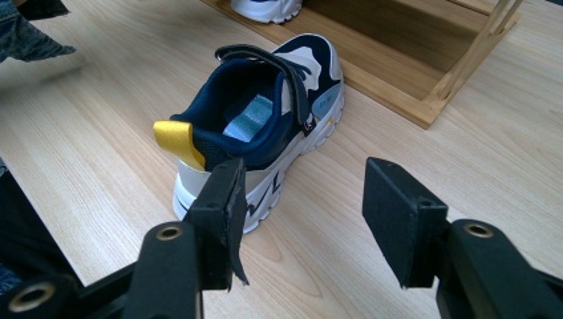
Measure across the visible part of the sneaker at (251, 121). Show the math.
Actual size ≈ 21.1 cm
Endpoints: (176, 210), (323, 37)
Apparent size = √((323 - 176)² + (210 - 37)²) = 227 px
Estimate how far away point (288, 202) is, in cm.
25.1
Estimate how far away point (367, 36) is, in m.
0.35
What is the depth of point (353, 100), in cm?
30.6
